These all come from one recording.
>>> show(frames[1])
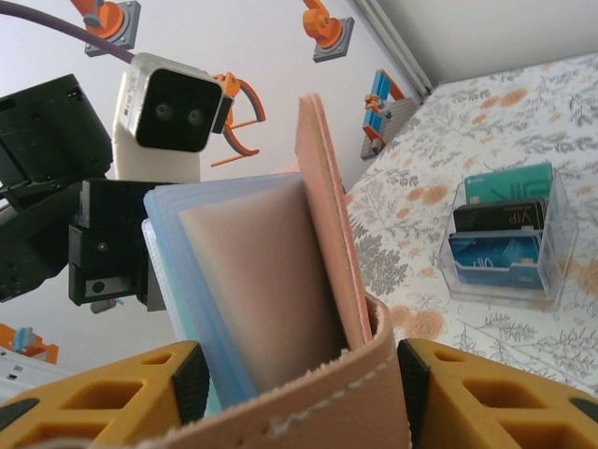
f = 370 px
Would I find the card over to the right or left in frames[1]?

right

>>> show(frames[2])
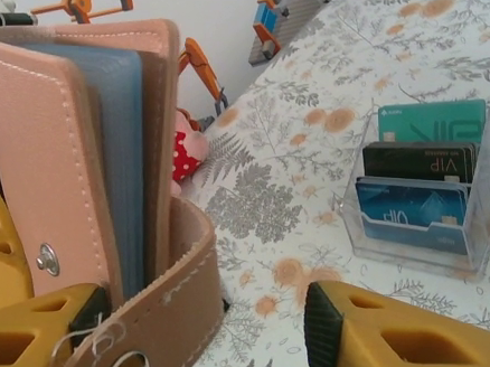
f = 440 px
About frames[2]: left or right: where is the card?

right

